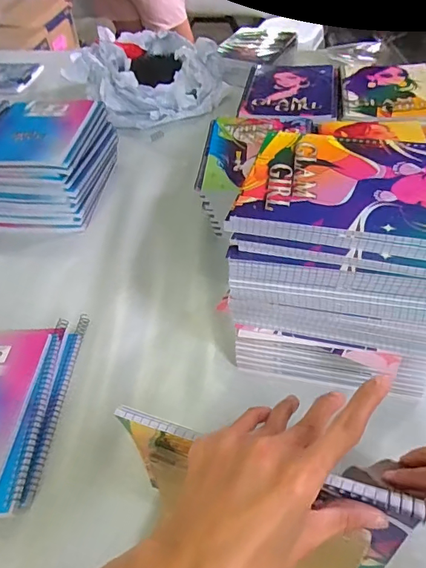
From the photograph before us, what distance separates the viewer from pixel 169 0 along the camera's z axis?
231.6 cm

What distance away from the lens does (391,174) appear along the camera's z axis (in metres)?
0.405

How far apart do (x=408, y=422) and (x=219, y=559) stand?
0.304m

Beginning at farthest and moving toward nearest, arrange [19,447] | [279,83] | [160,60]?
[160,60] > [279,83] > [19,447]

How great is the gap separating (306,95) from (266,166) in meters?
0.401

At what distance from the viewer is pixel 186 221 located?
27.06 inches

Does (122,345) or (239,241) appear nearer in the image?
(239,241)

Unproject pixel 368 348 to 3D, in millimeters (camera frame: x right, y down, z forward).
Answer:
(154, 64, 441)

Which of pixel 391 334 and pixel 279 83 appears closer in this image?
pixel 391 334

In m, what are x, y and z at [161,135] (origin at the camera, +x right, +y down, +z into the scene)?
(-0.102, -0.297, 0.893)

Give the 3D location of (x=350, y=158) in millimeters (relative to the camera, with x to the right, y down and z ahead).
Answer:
(132, -120, 428)

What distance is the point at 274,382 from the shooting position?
498 mm

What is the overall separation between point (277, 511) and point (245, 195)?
0.263 metres

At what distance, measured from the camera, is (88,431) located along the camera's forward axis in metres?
0.468

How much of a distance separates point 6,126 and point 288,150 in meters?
0.511

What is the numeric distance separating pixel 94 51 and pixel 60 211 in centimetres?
49.0

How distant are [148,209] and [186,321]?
0.235 m

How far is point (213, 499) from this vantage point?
0.757ft

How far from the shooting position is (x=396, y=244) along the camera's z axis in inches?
13.72

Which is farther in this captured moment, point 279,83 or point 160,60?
point 160,60

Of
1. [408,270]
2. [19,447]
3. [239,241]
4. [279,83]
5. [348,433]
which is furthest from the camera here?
[279,83]

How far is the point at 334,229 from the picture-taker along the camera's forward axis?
1.177 feet

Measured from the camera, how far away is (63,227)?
0.698m
